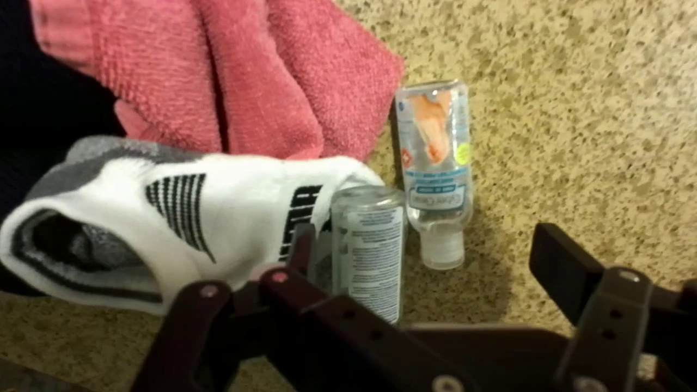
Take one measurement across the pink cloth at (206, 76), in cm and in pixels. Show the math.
Real size ~ 12.8 cm
Opposite edges: (85, 73), (399, 81)
Apparent size = sqrt((399 - 85)**2 + (81 - 73)**2) = 314 px
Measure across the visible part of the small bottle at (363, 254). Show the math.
Real size ~ 3.5 cm
Opposite edges: (332, 254), (403, 254)
Apparent size = 403 - 332 = 71 px
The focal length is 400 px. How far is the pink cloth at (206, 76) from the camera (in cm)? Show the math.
Distance from the camera = focal length * real size / apparent size = 400 * 12.8 / 314 = 16.3 cm
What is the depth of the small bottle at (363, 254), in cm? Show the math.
Distance from the camera = focal length * real size / apparent size = 400 * 3.5 / 71 = 19.7 cm
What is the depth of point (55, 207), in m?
0.123
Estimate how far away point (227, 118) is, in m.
0.175
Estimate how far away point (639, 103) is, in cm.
22.0
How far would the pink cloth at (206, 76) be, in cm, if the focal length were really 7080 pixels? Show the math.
Distance from the camera = focal length * real size / apparent size = 7080 * 12.8 / 314 = 288.6 cm
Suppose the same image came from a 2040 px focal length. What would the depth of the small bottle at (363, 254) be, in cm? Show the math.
Distance from the camera = focal length * real size / apparent size = 2040 * 3.5 / 71 = 100.6 cm
